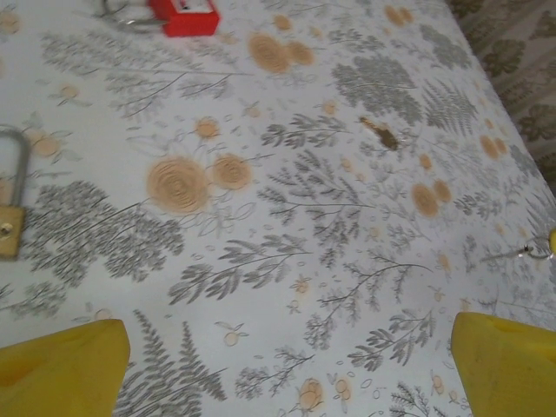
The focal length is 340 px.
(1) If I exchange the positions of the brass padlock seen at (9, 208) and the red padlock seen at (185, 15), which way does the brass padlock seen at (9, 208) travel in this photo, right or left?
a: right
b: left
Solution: a
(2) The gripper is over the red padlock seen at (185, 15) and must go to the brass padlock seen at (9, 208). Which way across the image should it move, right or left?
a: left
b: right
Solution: a
